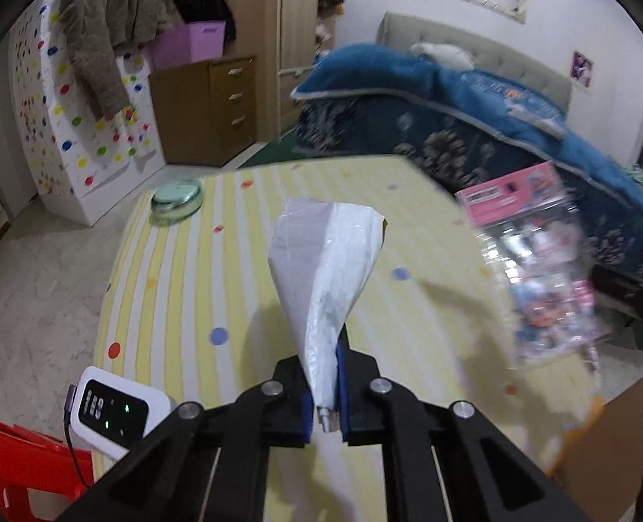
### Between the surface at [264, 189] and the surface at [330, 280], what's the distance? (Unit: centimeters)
25.5

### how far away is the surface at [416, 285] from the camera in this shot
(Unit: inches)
8.8

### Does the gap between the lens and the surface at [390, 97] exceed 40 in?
nope

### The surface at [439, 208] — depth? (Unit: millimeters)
319

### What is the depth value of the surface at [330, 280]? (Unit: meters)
0.102

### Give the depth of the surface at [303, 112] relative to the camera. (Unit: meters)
0.537

